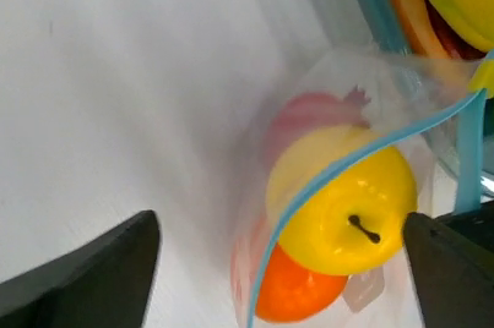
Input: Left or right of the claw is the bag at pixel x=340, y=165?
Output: right
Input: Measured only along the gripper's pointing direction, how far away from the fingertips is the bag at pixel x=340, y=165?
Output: about 41 mm
